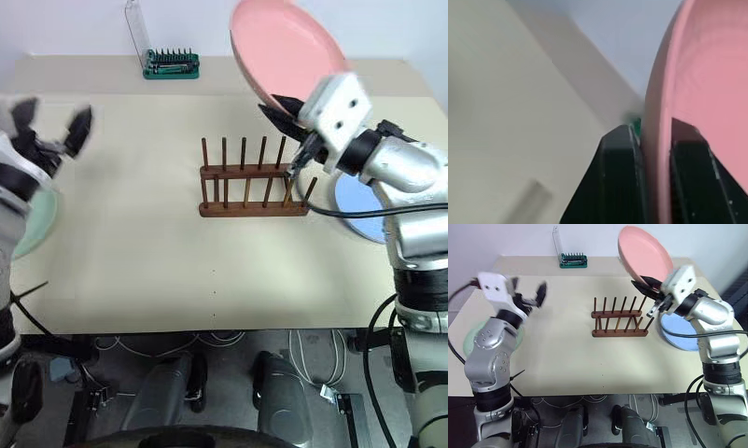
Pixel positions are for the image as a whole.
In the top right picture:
camera distance: the spot at [580, 208] less than the spot at [744, 59]?
=> yep
How far from the camera would you say the spot at [587, 211] is? A rough figure will do. Spell it out.
=> sixty-six millimetres
From the camera, how far is the spot at [716, 59]? A rough figure will do. Spell it out.
=> one hundred forty-two millimetres
Can you tell how much farther the camera is from the spot at [686, 64] than from the spot at [668, 210]? A rough figure will do. Spell it out.
=> fifty-eight millimetres
In the actual world, the spot at [706, 45] is how far from the spot at [744, 59]? A rough figure will do. Spell it out.
=> twenty-seven millimetres
Distance of the spot at [706, 45] from the lens? A rough figure will do. Spell it out.
=> one hundred thirty-eight millimetres
